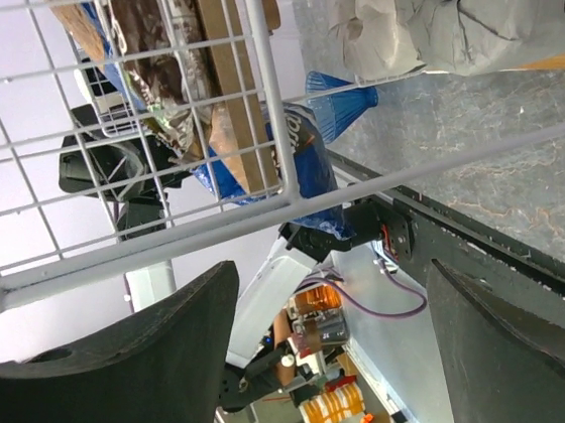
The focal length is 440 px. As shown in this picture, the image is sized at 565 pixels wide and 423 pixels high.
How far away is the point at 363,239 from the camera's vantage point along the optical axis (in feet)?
2.159

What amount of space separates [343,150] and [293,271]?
24.7 cm

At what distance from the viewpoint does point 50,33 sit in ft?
2.463

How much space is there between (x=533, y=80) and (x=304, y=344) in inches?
35.42

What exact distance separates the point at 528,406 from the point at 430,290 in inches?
2.83

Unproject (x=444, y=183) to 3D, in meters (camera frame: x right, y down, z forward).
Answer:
(0.185, -0.032, 0.478)

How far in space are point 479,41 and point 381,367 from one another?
2.793 feet

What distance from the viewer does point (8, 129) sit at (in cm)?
78.9

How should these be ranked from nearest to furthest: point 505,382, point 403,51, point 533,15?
point 505,382
point 533,15
point 403,51

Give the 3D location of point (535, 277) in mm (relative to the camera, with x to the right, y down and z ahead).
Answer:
(237, 62, 379)

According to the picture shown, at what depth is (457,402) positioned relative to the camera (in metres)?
0.106

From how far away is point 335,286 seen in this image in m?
1.020

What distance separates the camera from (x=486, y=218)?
1.384 feet

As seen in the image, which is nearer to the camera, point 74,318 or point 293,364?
point 74,318

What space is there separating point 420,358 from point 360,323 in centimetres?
27.9

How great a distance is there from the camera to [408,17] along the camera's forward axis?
0.798 ft

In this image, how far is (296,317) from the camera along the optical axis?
109.8 centimetres

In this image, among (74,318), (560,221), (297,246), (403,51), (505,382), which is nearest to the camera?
(505,382)

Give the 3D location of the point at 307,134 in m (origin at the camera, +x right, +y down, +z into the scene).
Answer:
(0.017, -0.049, 0.278)

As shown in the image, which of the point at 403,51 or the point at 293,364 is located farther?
the point at 293,364

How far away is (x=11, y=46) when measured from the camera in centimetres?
75.4

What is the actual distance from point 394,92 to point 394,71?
0.249 metres

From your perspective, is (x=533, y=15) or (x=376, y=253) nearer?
(x=533, y=15)
